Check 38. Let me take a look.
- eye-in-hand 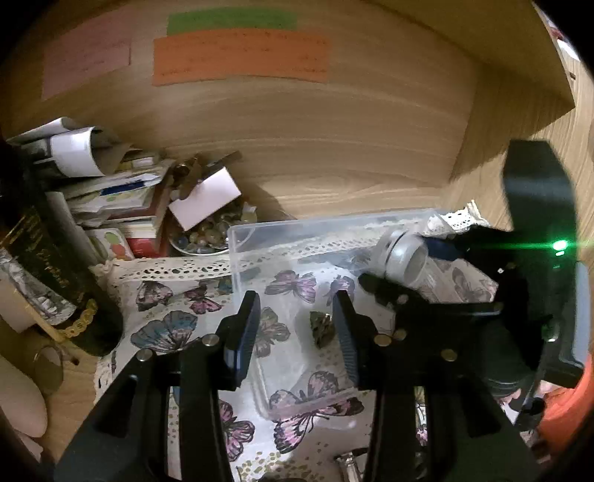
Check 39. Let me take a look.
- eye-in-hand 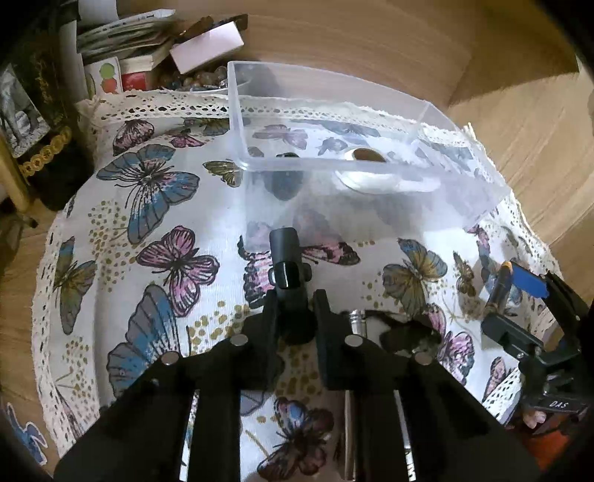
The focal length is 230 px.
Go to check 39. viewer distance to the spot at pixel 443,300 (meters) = 0.15
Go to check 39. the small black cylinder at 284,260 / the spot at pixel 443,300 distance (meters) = 0.14
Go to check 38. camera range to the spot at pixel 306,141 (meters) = 0.28
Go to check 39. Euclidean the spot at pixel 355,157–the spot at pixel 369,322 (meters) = 0.12
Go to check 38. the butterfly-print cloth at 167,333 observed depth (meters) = 0.17
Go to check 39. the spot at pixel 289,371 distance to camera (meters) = 0.11
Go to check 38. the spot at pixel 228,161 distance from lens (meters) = 0.27
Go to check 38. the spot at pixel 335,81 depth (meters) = 0.23
